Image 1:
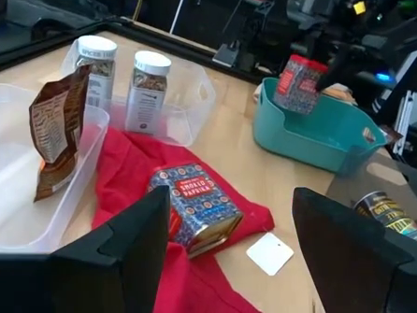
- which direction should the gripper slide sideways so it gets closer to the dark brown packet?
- left
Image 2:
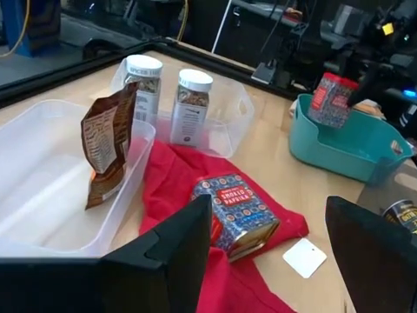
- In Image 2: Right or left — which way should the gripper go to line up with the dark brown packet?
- left
